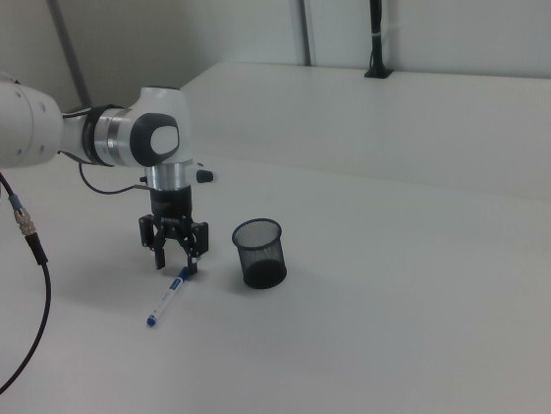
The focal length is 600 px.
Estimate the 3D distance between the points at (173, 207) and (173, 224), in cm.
4.5
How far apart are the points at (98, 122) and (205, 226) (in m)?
0.27
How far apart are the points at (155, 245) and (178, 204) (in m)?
0.11
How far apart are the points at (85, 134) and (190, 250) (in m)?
0.28
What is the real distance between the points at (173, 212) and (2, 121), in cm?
41.8
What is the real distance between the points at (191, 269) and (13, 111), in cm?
49.5
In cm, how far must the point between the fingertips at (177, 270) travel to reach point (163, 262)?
3.8
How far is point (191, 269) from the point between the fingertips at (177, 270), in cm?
4.4
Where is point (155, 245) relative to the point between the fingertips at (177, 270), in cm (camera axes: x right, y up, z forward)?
-3.9, 5.0, -1.0
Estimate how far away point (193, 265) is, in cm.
112.4
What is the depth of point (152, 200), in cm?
108.8
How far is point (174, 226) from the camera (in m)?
1.11
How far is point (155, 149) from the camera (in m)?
0.97
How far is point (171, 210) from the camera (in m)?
1.08
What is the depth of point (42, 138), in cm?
75.4
